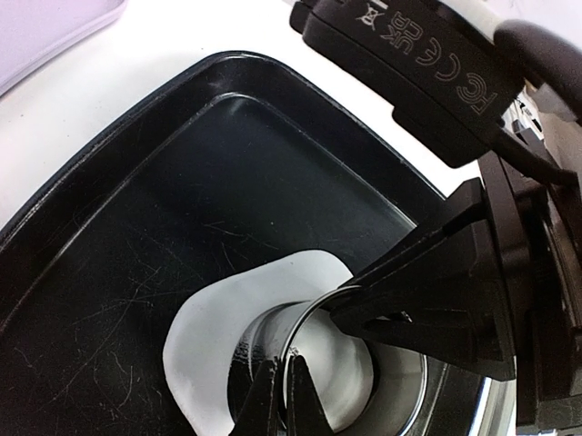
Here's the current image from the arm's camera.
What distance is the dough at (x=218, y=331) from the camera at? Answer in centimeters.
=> Approximately 11.5 cm.
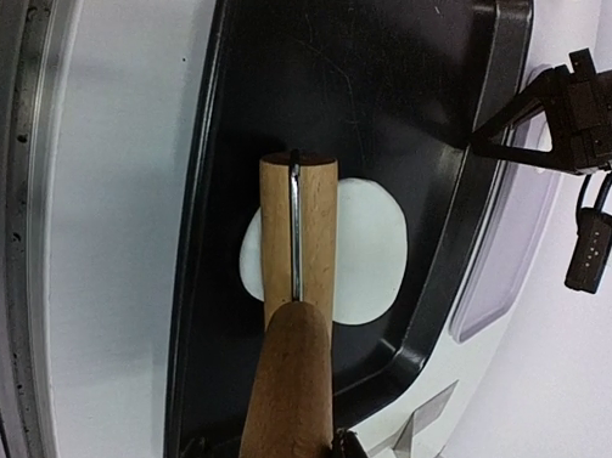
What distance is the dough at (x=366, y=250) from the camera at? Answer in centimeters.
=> Approximately 18.5 cm.
